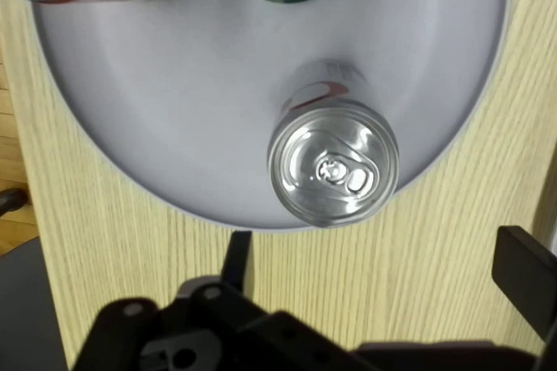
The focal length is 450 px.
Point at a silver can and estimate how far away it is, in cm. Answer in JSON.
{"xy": [333, 158], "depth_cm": 18.2}
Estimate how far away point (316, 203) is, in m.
0.190
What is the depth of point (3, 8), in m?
0.270
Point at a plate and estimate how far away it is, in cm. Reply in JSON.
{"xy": [172, 66], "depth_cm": 27.4}
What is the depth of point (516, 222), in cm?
30.8
